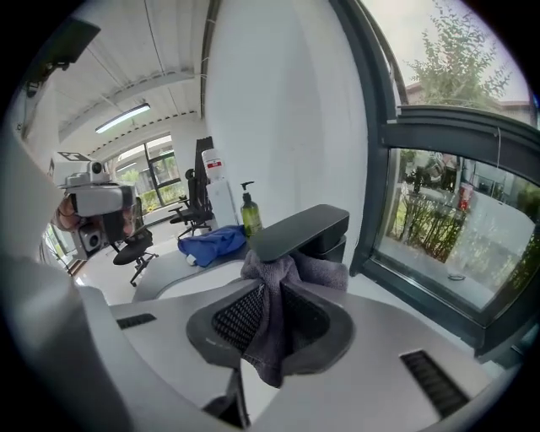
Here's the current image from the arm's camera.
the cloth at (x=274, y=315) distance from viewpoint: 9.7 cm
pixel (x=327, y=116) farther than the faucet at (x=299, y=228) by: 11.8 cm
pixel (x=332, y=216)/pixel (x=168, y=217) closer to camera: pixel (x=332, y=216)
